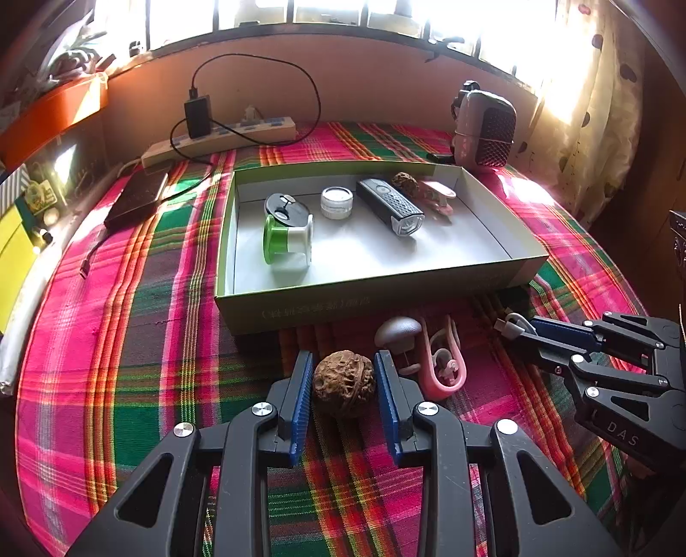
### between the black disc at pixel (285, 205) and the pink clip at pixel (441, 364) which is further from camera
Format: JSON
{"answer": "black disc"}

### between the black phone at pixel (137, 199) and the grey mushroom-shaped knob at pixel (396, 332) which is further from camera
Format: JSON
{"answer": "black phone"}

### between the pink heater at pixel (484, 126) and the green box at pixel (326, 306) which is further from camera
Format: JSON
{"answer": "pink heater"}

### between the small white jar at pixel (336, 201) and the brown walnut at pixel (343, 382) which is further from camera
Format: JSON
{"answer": "small white jar"}

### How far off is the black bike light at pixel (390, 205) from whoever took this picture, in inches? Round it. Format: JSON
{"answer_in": 8}

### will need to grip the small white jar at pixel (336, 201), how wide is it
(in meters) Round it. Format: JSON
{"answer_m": 0.03}

